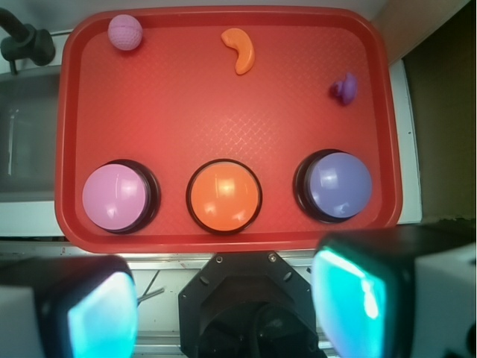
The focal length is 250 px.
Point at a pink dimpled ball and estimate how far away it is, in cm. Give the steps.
Pixel: (125, 31)
Edges: (125, 14), (125, 51)
Size in the image = 51 − 14 = 37 px
True size ≈ 4.5 cm
Distance = focal length × true size ÷ size in the image = 250 × 4.5 ÷ 37 = 30.4 cm
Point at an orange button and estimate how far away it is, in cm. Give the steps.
Pixel: (224, 195)
Edges: (187, 196), (261, 196)
Size in the image = 261 − 187 = 74 px
True size ≈ 7.9 cm
Distance = focal length × true size ÷ size in the image = 250 × 7.9 ÷ 74 = 26.7 cm
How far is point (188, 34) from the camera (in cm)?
31.2
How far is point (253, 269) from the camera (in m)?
0.269
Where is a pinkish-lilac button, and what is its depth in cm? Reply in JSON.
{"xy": [115, 197], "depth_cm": 25.5}
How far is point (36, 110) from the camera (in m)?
0.308
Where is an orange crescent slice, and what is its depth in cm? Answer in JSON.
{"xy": [240, 50], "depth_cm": 30.5}
